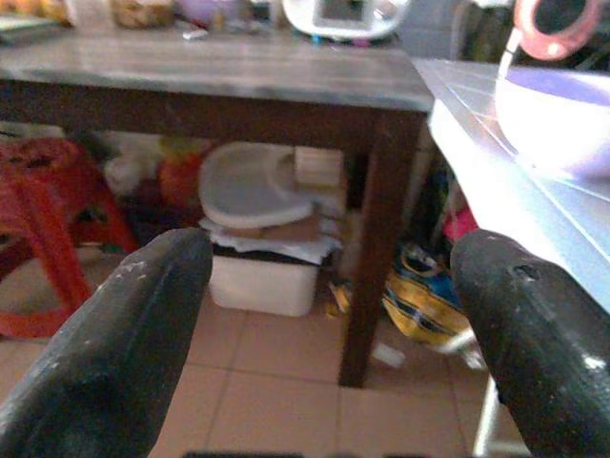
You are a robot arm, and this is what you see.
I want to know how far the surface at 411,70 is from the camera. Measure in metres. Number only.
Answer:
0.634
Estimate the distance from the camera to the surface at 85,346. Measure in metres. Number only.
Answer:
0.058
Between the surface at 544,332 and the surface at 399,395, what's closest to the camera?
Answer:
surface at 544,332
